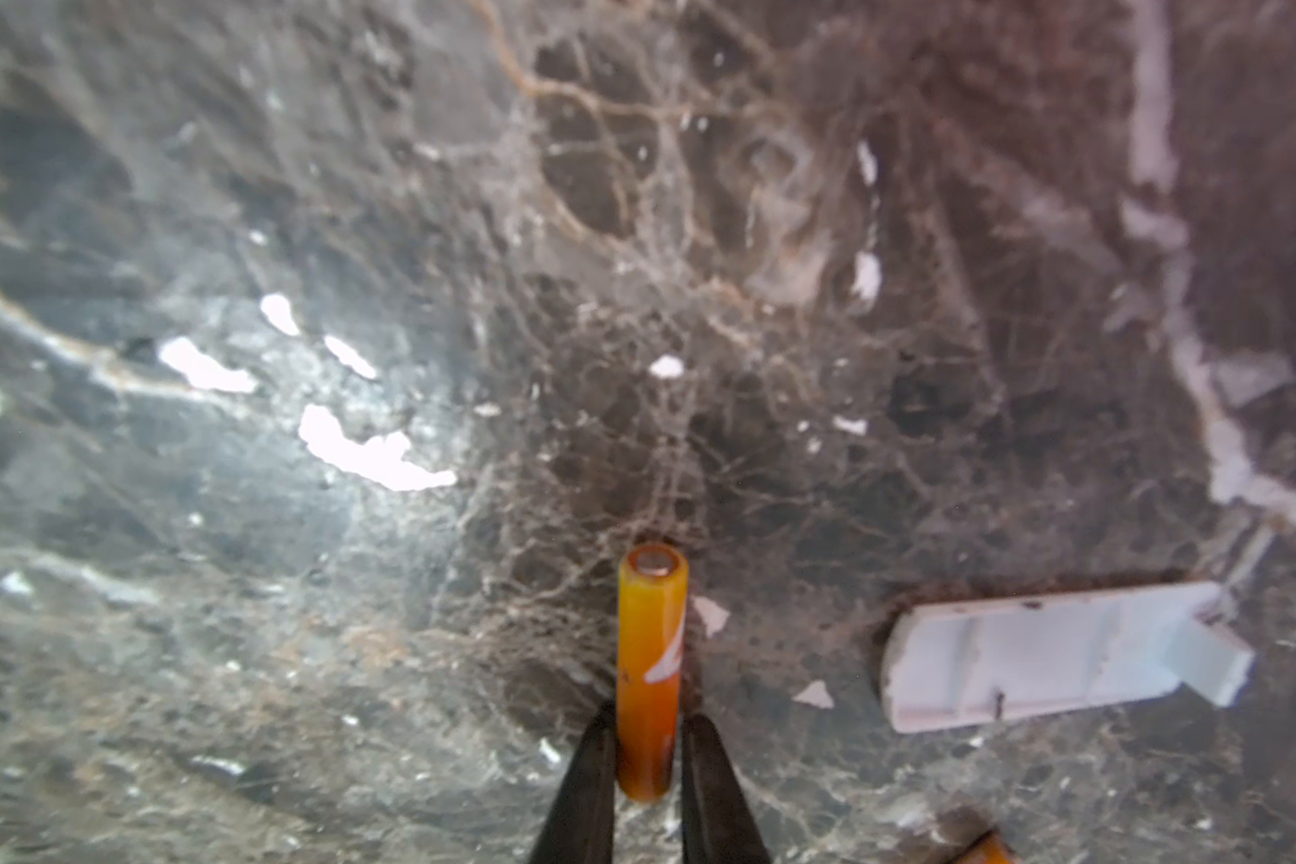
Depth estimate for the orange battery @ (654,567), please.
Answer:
~7.7 centimetres
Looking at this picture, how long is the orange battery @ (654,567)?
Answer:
~4.4 centimetres
